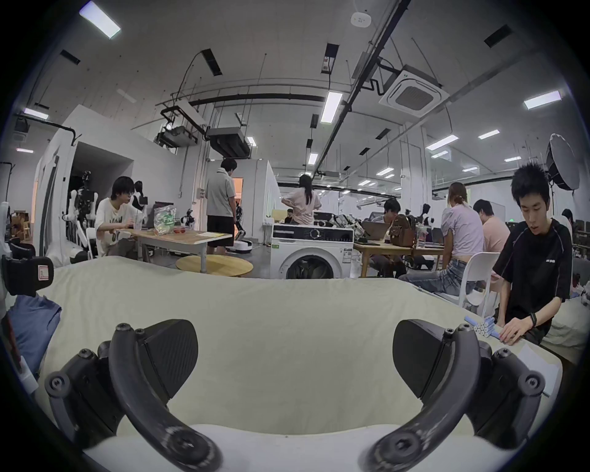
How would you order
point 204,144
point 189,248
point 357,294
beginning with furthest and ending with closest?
point 204,144
point 189,248
point 357,294

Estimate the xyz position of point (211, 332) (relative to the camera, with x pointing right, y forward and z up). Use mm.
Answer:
(-213, 372, -247)

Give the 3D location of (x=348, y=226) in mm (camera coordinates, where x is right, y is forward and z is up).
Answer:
(457, 1461, 86)

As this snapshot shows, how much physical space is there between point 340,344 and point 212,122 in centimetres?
696.4

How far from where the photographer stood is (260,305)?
0.569 metres

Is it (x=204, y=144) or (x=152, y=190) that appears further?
(x=204, y=144)

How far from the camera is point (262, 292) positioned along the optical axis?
699mm

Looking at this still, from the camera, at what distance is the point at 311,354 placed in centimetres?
33.5

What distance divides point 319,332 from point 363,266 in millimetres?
965

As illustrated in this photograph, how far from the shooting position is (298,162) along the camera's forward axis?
24.934 feet

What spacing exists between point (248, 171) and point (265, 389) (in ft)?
21.130

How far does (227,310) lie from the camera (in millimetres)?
507

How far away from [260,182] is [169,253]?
3.898 m

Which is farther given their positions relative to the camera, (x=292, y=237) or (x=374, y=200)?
(x=374, y=200)

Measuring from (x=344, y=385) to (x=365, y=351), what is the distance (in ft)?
0.404

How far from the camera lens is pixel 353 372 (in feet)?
0.883

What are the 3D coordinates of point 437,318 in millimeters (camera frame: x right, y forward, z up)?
(495, 428, -286)

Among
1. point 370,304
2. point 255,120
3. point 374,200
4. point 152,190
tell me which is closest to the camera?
point 370,304

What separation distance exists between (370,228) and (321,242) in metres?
0.651

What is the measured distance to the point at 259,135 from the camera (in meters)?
6.937

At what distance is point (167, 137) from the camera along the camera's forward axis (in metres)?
3.949

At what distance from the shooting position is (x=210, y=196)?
7.264 feet

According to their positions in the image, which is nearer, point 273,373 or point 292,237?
point 273,373
